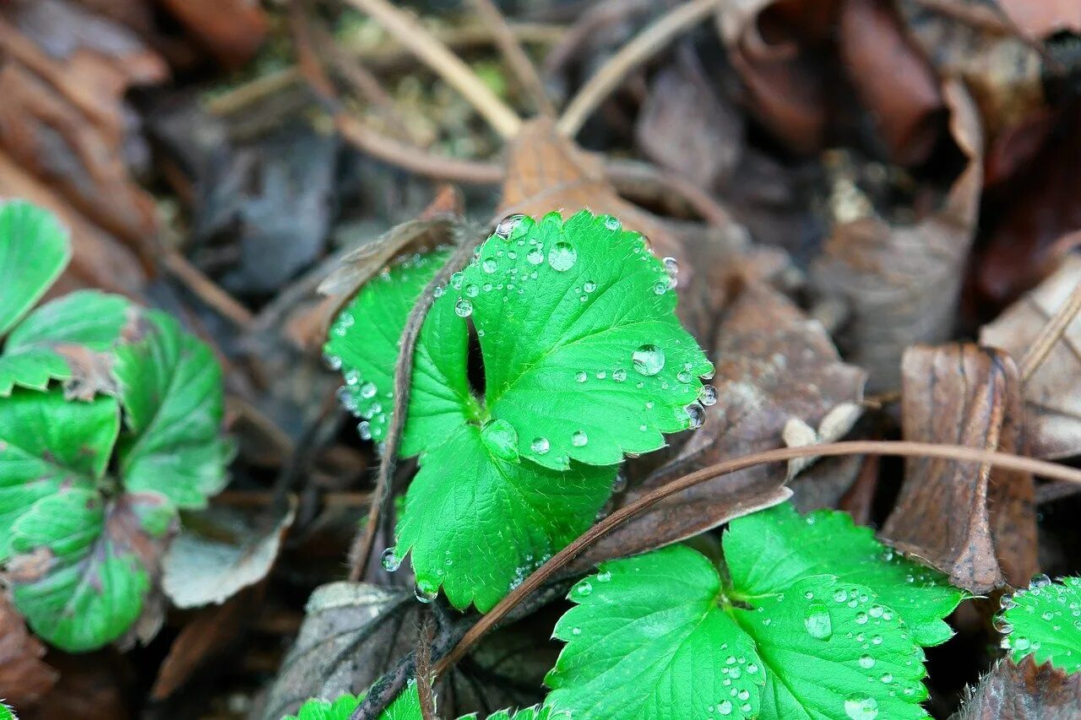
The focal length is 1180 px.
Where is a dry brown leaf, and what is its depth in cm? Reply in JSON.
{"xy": [905, 265], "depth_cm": 17.6}
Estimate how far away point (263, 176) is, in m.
0.205
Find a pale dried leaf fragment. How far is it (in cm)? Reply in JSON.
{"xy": [964, 492], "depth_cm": 13.1}
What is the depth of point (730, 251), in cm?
16.8
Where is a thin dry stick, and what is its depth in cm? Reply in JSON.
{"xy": [401, 408], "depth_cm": 13.0}
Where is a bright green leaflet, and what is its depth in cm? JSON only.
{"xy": [579, 341], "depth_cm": 12.4}
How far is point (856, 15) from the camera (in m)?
0.189
